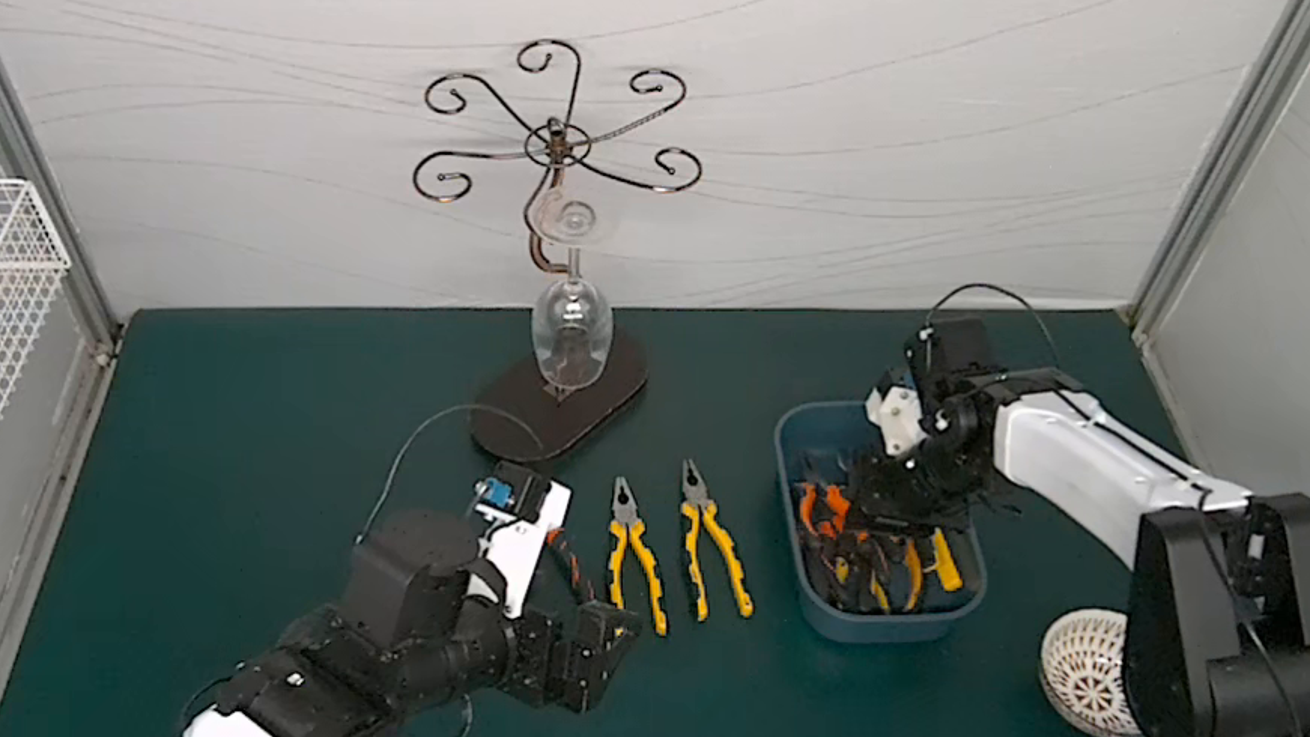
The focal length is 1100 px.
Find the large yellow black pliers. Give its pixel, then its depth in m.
(698, 509), 1.062 m
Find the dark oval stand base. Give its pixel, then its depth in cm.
(513, 415), 112.6 cm
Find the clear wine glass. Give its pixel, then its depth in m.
(572, 330), 0.994 m
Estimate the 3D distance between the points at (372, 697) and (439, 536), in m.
0.10
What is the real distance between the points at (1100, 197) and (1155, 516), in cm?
70.8
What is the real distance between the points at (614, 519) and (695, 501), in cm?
8.3
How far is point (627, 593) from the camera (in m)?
1.00
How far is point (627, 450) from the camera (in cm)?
115.2
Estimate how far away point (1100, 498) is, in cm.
64.5
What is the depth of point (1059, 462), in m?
0.69
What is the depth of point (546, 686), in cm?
69.7
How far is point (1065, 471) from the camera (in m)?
0.68
